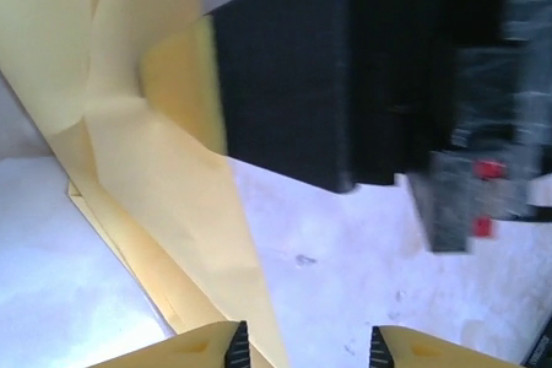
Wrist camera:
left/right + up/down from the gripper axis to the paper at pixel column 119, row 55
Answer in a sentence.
It's 5.7 cm left and 4.0 cm up.
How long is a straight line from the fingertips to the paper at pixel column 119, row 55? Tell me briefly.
Around 10.1 cm to the paper at pixel column 119, row 55.
